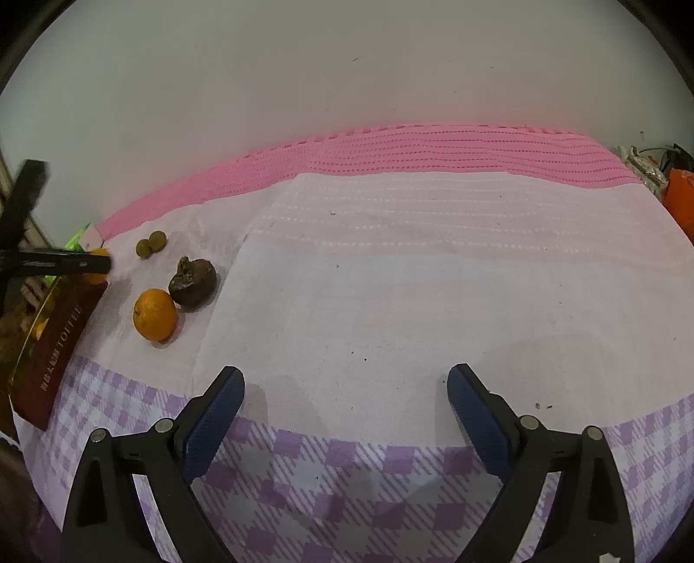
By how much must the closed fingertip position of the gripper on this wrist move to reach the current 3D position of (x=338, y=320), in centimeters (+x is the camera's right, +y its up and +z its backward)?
(-0.5, 2.2, -1.7)

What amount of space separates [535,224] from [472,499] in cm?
19.5

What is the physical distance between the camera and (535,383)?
9.9 cm

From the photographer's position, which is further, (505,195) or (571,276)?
(505,195)

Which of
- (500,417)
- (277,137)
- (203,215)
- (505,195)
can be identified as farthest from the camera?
(277,137)

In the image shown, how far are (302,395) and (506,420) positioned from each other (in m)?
0.09

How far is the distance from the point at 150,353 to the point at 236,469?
0.12m

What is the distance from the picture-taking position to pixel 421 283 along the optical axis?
15.2 cm

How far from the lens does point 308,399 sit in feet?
0.39

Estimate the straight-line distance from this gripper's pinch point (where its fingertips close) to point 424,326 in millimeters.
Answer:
45

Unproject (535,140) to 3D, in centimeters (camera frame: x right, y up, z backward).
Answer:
(26.2, 21.3, -25.0)

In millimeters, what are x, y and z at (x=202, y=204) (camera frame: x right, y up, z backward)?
(-193, 122, -309)

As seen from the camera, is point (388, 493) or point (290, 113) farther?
point (290, 113)

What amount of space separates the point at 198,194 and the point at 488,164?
1.305 ft

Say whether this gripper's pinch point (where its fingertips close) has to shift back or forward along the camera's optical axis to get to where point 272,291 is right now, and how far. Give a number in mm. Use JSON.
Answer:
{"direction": "forward", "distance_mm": 32}

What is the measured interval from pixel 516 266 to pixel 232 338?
17.7 centimetres

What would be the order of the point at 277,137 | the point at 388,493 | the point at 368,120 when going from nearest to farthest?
1. the point at 388,493
2. the point at 368,120
3. the point at 277,137

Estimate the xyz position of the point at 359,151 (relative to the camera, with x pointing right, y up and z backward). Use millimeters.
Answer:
(18, 182, -304)

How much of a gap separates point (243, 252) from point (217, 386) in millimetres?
111

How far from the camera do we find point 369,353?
0.13 metres

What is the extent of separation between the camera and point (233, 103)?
326mm

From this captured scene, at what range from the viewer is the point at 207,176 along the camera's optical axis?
0.39 metres

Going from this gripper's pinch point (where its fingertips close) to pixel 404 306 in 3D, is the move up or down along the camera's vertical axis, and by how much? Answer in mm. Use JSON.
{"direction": "up", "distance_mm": 30}

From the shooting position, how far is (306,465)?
0.327 feet

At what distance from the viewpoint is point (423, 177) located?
235 mm

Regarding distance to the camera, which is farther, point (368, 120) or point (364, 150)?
point (368, 120)

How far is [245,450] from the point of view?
0.11m
